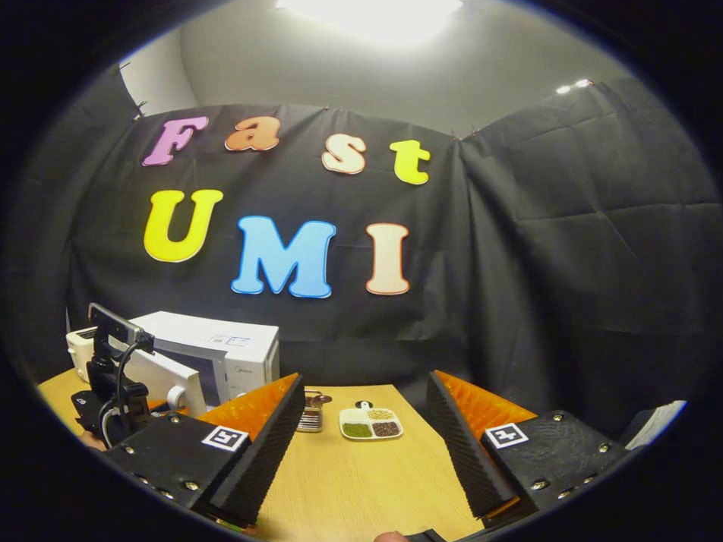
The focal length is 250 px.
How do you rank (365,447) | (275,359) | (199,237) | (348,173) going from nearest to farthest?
1. (365,447)
2. (275,359)
3. (199,237)
4. (348,173)

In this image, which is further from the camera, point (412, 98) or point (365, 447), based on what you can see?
point (412, 98)

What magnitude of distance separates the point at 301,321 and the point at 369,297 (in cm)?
26.0

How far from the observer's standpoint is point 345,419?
1.723 feet

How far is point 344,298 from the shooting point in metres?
0.843

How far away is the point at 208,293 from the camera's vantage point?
2.358 ft

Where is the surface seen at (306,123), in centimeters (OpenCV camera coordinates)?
(-24.9, -74.9, 88.0)

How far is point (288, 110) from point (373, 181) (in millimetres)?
588

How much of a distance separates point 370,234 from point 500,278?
1.699ft

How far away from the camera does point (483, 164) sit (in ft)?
2.938

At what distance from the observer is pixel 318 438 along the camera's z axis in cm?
43.8

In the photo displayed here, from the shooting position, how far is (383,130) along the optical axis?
97.4 cm

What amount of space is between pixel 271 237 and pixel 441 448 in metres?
0.876

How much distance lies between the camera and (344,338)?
2.707 ft

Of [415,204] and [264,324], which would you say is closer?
[264,324]

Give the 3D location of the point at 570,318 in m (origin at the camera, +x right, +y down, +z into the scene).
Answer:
(0.634, 0.160, 0.521)

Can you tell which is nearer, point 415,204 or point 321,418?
point 321,418

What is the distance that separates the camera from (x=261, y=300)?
2.532 ft

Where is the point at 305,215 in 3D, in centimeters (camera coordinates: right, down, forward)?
(-20.2, -22.6, 84.0)

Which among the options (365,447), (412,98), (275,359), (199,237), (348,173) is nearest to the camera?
(365,447)

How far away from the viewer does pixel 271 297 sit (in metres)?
0.782

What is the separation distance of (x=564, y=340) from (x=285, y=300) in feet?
3.080

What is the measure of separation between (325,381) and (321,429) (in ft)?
1.006
